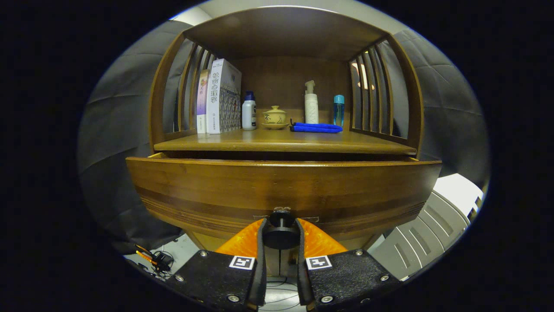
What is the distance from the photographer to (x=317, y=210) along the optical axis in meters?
0.144

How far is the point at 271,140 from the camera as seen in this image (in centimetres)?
23.1

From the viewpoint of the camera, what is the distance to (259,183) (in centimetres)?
13.4

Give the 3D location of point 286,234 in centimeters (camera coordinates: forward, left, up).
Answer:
(11.2, -0.5, -7.5)

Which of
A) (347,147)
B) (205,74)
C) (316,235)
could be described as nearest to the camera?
(316,235)

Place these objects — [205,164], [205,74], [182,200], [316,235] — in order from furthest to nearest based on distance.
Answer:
[205,74] > [182,200] > [205,164] > [316,235]

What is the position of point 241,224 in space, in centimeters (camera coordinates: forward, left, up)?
(15.5, 4.9, -8.8)

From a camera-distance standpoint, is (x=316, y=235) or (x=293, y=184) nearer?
(x=316, y=235)

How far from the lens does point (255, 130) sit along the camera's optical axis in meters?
0.394

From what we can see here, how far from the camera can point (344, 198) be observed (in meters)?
0.138

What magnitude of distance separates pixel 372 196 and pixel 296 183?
9.6 centimetres

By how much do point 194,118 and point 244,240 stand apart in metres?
0.409

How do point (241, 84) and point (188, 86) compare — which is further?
point (241, 84)

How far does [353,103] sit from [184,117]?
1.863 ft

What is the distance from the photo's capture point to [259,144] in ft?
0.670

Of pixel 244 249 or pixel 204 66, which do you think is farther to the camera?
pixel 204 66

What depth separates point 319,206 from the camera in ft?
0.467

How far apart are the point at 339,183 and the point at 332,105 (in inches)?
18.24

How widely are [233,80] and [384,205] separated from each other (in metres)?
0.510

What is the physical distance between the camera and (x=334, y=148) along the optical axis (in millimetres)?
195

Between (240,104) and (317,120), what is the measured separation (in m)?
0.292

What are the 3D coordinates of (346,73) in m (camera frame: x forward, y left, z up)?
(0.423, -0.269, 0.416)

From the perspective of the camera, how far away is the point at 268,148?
0.202 m
